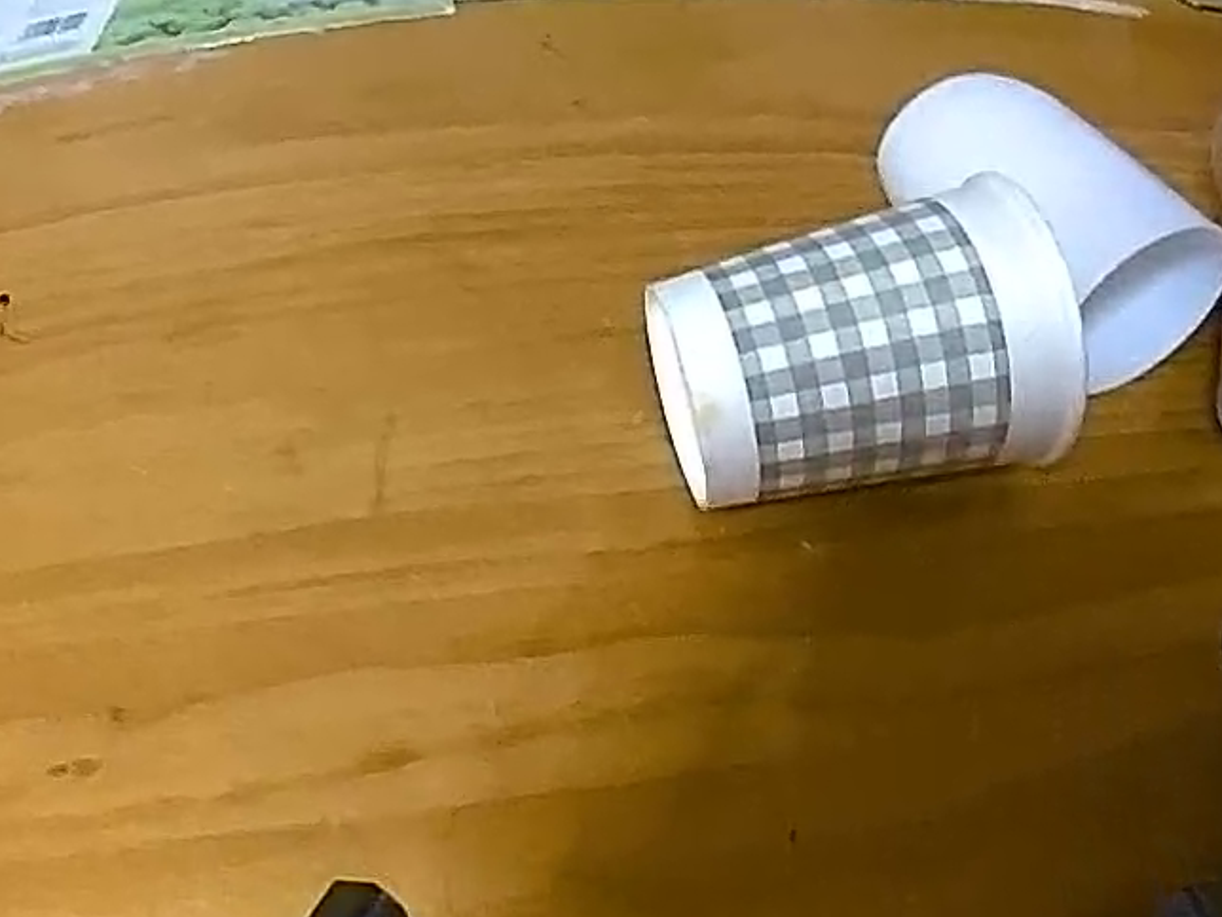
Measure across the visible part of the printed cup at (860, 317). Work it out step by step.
Physical size ~ 5.7 cm
Edges: (837, 225), (900, 475)
Size in pixels = sqrt((900 - 837)**2 + (475 - 225)**2) = 258 px
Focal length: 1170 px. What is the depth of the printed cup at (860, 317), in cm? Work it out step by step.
Distance = focal length * physical size / size in pixels = 1170 * 5.7 / 258 = 25.8 cm
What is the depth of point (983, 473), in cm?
29.3
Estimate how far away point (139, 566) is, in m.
0.248
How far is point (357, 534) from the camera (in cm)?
26.1
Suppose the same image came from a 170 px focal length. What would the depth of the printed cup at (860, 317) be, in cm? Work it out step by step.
Distance = focal length * physical size / size in pixels = 170 * 5.7 / 258 = 3.8 cm
